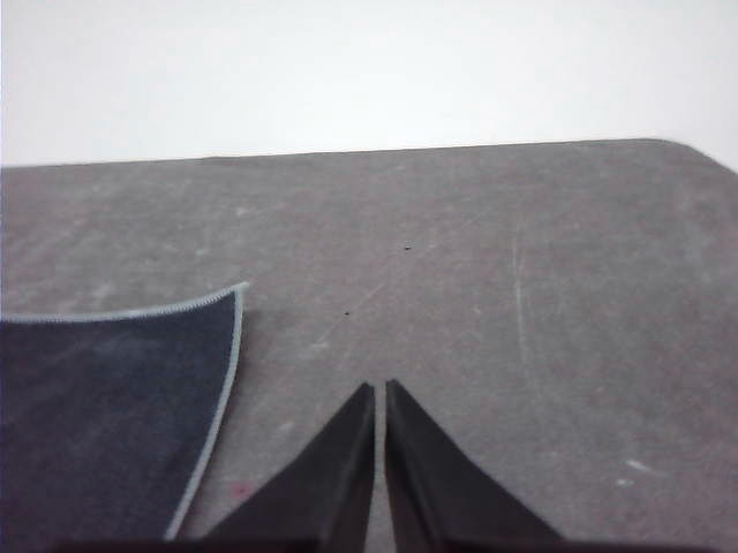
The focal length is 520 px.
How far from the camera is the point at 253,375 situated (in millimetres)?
329

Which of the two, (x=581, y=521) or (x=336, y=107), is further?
(x=336, y=107)

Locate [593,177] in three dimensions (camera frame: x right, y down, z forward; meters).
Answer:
(0.242, -0.110, 0.591)

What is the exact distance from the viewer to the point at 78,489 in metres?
0.259

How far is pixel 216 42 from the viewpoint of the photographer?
0.640 meters

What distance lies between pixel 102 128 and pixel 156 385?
510 mm

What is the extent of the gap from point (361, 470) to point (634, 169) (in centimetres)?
61.8

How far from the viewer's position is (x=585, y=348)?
0.336 meters

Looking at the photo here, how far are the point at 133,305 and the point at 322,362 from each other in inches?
6.76

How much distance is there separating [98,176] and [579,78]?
622 mm

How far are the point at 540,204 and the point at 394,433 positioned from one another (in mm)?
477

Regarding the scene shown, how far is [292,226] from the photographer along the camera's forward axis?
51.7 centimetres

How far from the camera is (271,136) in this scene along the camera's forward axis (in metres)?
0.702

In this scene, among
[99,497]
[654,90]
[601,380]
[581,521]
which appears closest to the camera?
[581,521]

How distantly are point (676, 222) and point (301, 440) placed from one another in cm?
40.1

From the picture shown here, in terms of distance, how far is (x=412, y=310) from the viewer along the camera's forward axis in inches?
15.01

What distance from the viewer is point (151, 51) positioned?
0.646 meters

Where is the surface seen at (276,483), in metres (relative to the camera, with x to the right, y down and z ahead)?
(-0.016, 0.032, 0.080)

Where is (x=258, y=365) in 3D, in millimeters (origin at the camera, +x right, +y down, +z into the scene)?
(-77, 59, 336)

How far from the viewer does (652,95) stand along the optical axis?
26.45 inches

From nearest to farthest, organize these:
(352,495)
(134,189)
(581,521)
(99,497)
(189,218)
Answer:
(352,495)
(581,521)
(99,497)
(189,218)
(134,189)

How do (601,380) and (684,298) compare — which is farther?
(684,298)

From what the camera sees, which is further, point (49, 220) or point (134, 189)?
point (134, 189)
